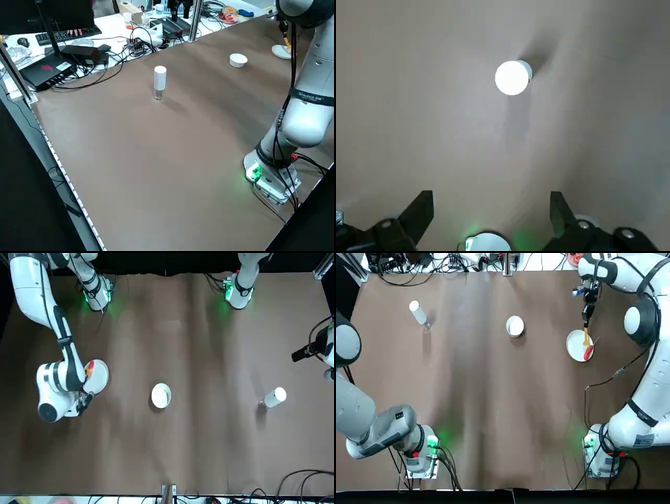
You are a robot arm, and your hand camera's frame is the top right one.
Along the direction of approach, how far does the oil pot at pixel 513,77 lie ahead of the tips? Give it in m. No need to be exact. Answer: 0.22 m in the pointing direction.
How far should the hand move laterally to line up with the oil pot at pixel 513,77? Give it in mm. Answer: Estimate: 21 mm to the right.
